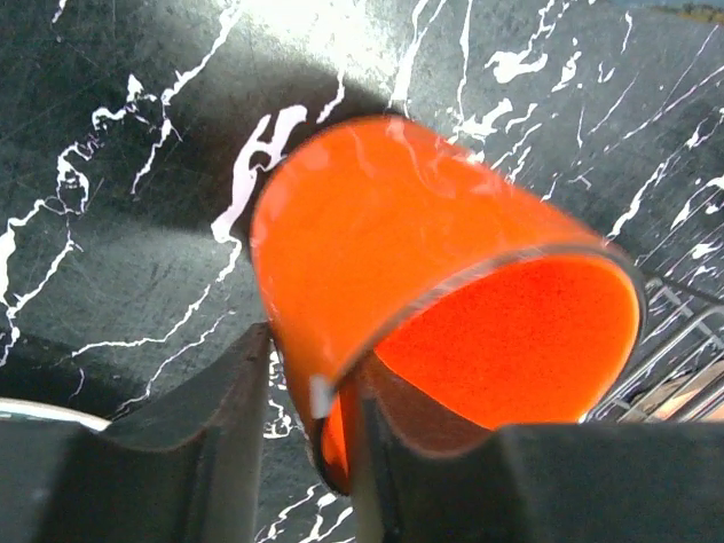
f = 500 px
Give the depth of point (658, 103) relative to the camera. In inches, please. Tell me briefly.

Measured from the camera, point (658, 103) is 8.3 inches away.

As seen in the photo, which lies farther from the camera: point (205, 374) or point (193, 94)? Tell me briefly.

Of point (205, 374) and point (193, 94), the more remote from the camera is point (193, 94).

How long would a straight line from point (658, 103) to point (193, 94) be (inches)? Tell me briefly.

The vector from point (658, 103) to point (193, 94) has a length of 7.2 inches.

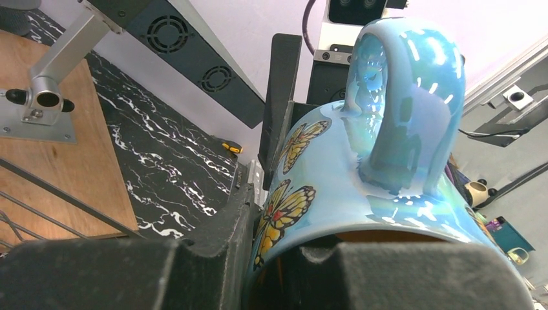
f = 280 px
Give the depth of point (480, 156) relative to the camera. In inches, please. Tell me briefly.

Measured from the camera, point (480, 156) is 113.9 inches away.

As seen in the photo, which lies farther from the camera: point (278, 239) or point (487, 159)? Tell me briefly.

Of point (278, 239) and point (487, 159), the more remote from the camera is point (487, 159).

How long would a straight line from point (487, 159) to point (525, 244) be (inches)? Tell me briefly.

The vector from point (487, 159) to point (525, 244) has a length of 40.6 inches.

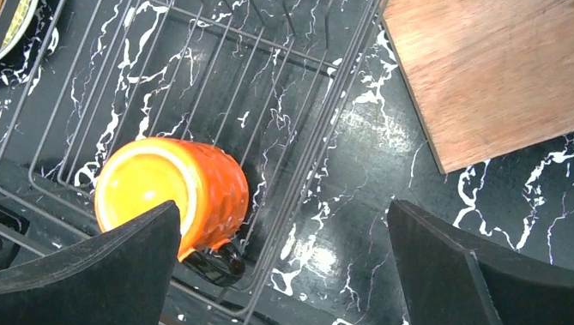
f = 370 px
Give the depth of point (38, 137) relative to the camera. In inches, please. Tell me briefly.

Measured from the camera, point (38, 137) is 15.1 inches away.

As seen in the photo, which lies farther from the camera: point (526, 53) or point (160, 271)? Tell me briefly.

Of point (526, 53) and point (160, 271), the more remote from the camera is point (526, 53).

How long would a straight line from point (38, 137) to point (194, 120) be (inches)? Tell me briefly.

The vector from point (38, 137) to point (194, 120) has a length of 6.8 inches.

